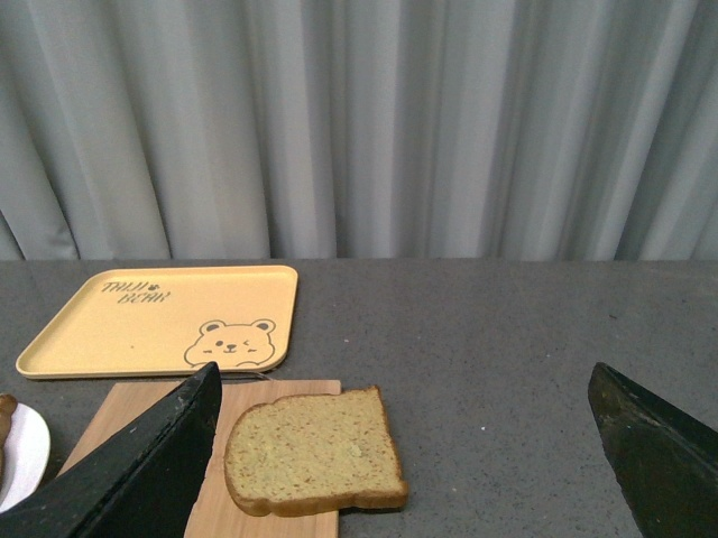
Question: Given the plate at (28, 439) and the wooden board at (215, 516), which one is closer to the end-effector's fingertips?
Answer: The wooden board.

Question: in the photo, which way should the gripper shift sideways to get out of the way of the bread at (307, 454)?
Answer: Right.

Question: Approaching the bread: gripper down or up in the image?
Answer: Down.

